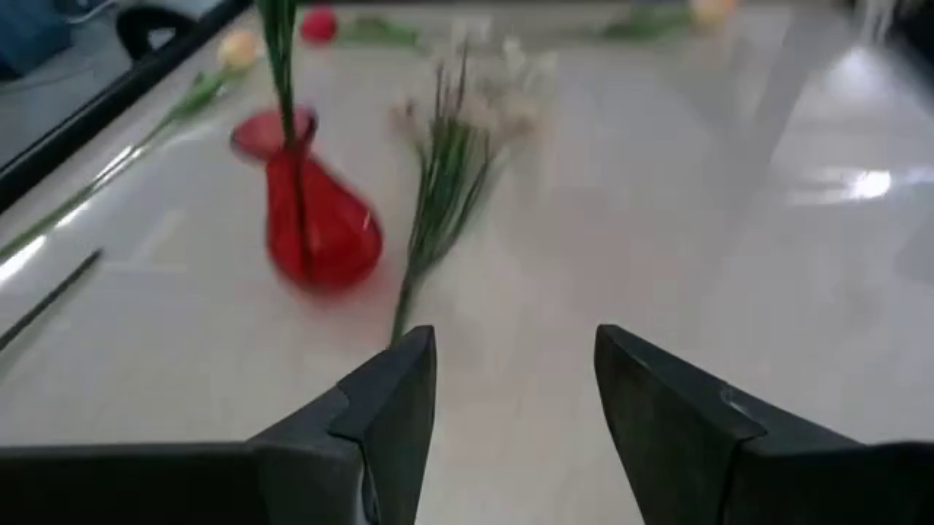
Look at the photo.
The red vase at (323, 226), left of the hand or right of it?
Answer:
left
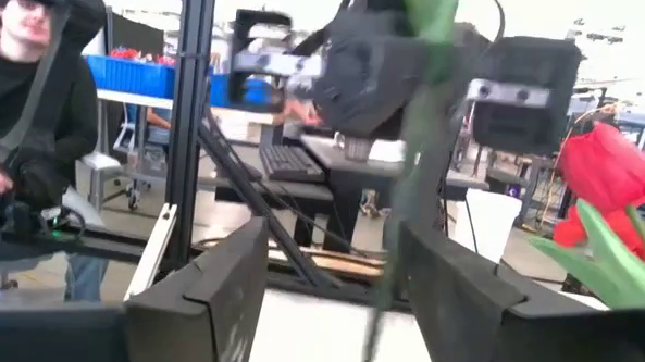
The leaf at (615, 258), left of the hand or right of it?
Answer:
right
